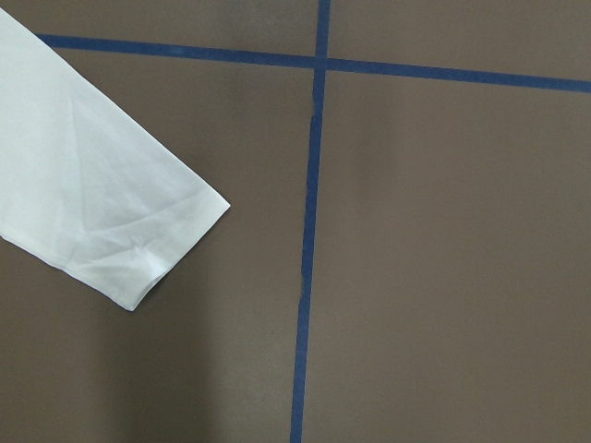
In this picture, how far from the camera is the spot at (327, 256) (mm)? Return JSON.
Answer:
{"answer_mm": 366}
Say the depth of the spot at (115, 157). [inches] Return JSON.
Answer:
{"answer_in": 13.9}
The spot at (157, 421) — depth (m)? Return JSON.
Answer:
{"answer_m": 0.358}
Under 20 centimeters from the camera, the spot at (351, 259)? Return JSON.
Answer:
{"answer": false}
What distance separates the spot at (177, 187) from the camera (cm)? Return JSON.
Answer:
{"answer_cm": 35.7}
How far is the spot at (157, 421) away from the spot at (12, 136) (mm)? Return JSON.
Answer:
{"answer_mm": 264}
